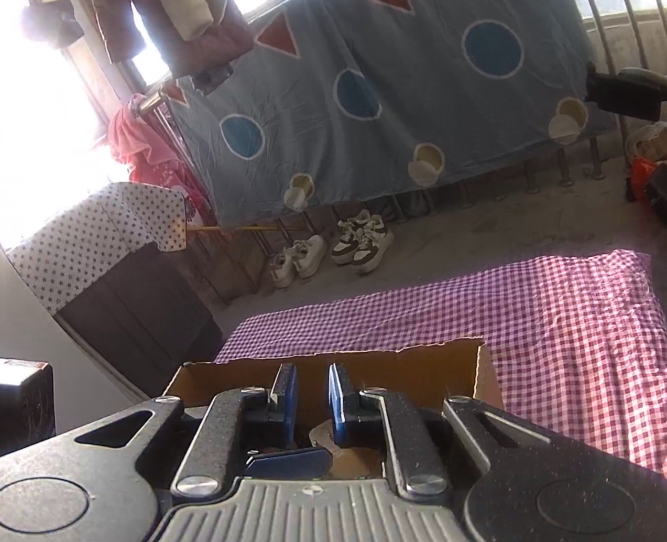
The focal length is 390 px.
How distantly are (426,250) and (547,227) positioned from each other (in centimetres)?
42.9

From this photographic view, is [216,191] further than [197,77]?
Yes

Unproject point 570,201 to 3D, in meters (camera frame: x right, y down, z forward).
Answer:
(0.815, -0.242, 1.156)

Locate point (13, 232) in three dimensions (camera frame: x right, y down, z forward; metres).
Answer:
(-1.324, -0.171, 1.227)

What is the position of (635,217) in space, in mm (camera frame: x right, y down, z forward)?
(931, -168, 932)

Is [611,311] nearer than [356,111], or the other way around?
[611,311]

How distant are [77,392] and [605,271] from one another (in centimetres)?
113.7

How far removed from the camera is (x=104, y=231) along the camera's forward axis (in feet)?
3.440

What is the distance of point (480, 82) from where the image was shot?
3.607ft

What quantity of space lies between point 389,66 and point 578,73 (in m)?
0.634

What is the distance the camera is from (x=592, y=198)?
1108mm

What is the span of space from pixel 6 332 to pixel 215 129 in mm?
1130

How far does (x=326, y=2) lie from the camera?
3.551 feet

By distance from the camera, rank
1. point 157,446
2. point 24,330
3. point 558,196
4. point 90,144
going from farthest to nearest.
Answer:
point 90,144 → point 558,196 → point 24,330 → point 157,446

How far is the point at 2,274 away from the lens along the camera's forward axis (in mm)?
728

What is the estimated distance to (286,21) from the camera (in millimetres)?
1158

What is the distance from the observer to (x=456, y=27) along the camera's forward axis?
1.016 meters

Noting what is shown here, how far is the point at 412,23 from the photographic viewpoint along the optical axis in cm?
105.2

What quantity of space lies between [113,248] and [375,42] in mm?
1060

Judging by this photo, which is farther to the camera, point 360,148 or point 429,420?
point 360,148

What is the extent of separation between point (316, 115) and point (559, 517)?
144.6cm

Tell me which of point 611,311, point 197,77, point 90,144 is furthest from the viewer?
point 90,144

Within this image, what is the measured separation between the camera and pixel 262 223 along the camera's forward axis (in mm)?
1775
